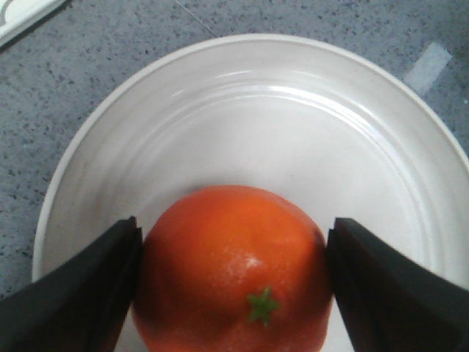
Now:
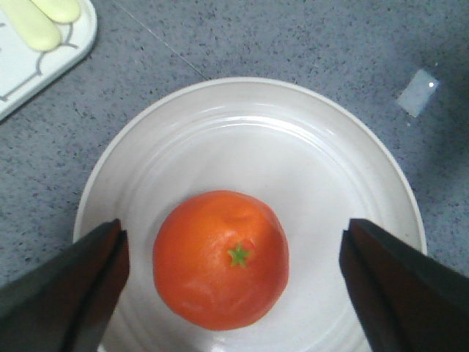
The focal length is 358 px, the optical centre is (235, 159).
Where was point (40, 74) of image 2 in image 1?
[4, 23]
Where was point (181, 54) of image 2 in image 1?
[186, 6]
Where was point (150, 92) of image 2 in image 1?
[146, 52]
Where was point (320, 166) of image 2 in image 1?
[359, 151]
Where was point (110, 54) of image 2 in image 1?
[95, 2]
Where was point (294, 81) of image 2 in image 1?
[327, 43]
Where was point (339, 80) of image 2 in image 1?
[383, 44]
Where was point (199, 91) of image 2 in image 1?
[209, 49]
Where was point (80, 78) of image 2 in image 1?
[57, 31]
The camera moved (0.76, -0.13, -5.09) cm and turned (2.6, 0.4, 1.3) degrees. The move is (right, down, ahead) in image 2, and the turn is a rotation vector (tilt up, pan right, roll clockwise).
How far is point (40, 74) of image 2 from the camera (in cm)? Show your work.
Match in image 1: (4, 23)
Lens distortion: small
Corrected for the turn = (4, 23) rotated by (-2.6, -0.4, -1.3) degrees = (1, 46)
Disparity in x = 1 - 40 = -39 px
Pixels from centre = 1 - 235 = -234 px
Depth = (focal length * move right - pixels from centre * move ahead) / disparity = (358 * 0.76 - (-234) * (-5.09)) / (-39) = (272.08 - 1191.06) / (-39) = -918.98 / (-39) = 23.6 cm
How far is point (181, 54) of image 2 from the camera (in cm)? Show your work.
Match in image 1: (186, 6)
Lens distortion: small
Corrected for the turn = (186, 6) rotated by (-2.6, -0.4, -1.3) degrees = (181, 26)
Disparity in y = 26 - 54 = -28 px
Pixels from centre = 26 - 159 = -133 px
Depth = (focal length * move down - pixels from centre * move ahead) / disparity = (358 * (-0.13) - (-133) * (-5.09)) / (-28) = (-46.54 - 676.97) / (-28) = -723.51 / (-28) = 25.8 cm
